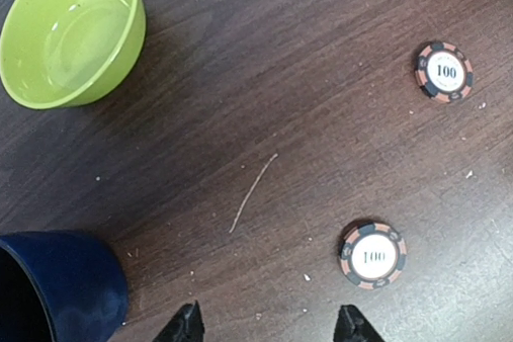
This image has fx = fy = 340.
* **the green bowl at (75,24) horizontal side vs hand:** left
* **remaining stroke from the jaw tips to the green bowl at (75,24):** 17.2 centimetres
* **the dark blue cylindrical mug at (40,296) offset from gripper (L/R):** 10.2 centimetres to the left
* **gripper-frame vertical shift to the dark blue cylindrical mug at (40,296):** 2.5 centimetres down
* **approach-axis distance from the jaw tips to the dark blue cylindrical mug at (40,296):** 1.8 centimetres
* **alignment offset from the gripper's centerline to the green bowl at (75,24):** 14.5 centimetres to the left, 8.0 centimetres up
